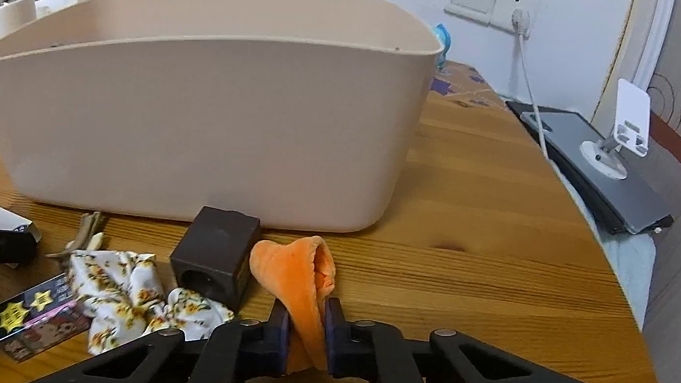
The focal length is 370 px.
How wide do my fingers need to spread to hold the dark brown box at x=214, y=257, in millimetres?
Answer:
35 millimetres
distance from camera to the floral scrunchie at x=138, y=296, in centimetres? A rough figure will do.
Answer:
15 centimetres
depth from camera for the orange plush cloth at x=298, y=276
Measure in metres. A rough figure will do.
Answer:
0.13 metres
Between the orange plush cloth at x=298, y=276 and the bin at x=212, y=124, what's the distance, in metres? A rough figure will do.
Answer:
0.08 metres
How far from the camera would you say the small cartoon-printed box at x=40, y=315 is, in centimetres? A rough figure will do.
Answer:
13 centimetres
